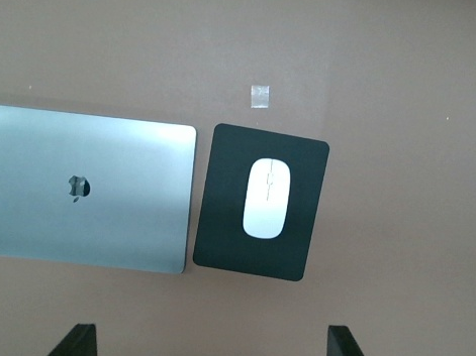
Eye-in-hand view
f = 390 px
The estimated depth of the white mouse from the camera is 549 mm.
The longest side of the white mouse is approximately 114 mm.
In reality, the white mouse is 57 mm wide.
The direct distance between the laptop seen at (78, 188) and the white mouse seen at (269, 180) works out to 264 mm.
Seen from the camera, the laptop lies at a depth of 538 mm.
